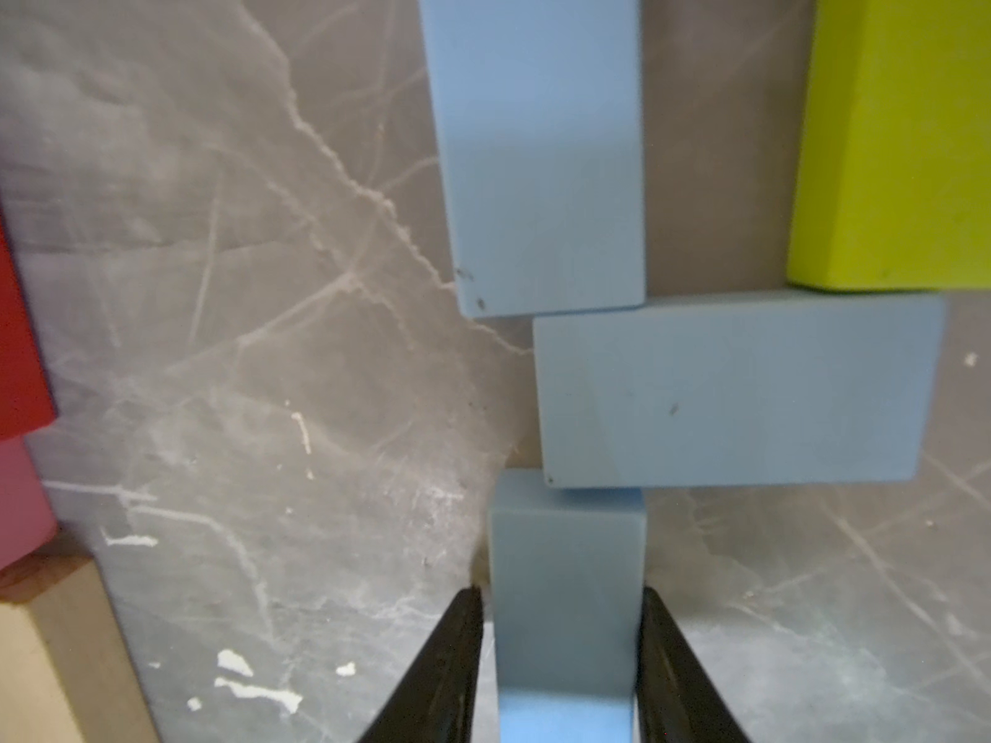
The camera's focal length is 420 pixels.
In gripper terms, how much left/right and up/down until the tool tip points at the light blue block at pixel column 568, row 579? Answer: Jog 0 inches to the right and 1 inch up.
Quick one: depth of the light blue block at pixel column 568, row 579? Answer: It's about 3 inches away.
